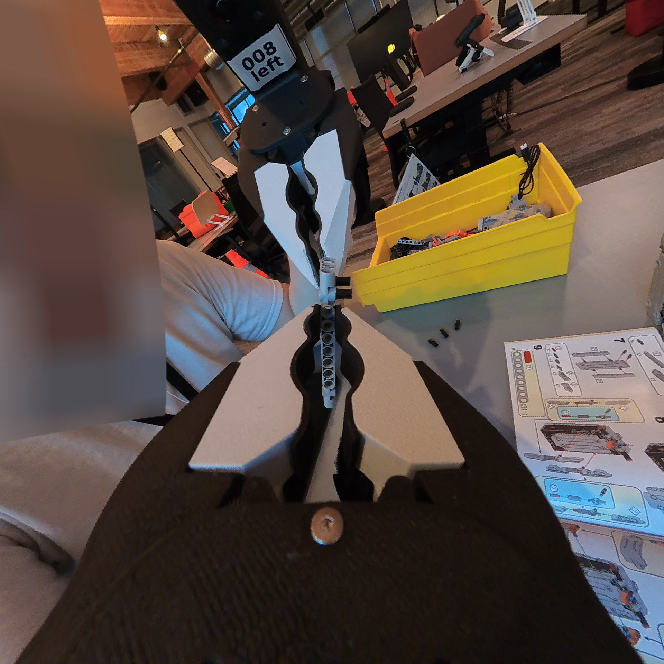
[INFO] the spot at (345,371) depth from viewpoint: 110 millimeters
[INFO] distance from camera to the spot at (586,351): 284 millimeters
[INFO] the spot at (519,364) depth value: 308 millimeters
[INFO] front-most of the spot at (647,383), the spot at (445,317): The spot at (647,383)
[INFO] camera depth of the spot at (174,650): 38 millimeters
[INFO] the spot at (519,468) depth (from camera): 63 millimeters
